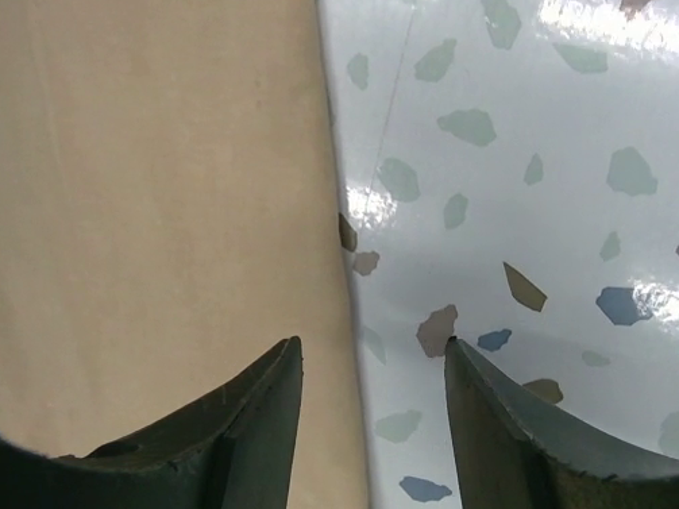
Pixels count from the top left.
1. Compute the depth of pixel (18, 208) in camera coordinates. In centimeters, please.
About 23.6 centimeters.
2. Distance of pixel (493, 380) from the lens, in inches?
About 4.2 inches.
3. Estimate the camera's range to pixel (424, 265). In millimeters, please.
About 172 millimeters.
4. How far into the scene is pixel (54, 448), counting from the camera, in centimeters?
About 27.5 centimeters.
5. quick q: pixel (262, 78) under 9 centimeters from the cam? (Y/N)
N.
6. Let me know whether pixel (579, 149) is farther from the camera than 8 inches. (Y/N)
N.
